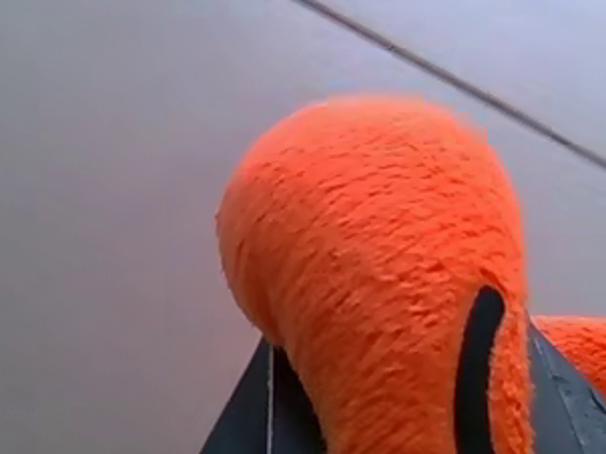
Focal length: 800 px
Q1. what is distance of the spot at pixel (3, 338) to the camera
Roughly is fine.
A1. about 11 centimetres

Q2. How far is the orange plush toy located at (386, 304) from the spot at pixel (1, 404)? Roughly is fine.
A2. about 6 centimetres

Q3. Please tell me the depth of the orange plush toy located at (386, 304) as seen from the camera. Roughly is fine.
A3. about 7 centimetres

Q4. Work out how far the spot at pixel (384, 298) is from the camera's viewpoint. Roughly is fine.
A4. about 7 centimetres

